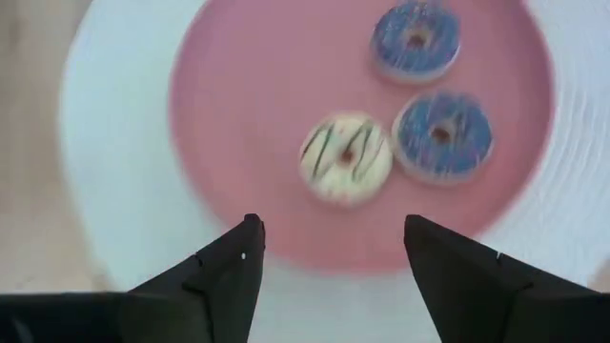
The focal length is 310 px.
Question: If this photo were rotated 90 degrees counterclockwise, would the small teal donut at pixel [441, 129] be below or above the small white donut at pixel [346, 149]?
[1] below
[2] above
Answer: 2

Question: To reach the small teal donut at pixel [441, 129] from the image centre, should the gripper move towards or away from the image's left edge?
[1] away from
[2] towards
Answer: 1

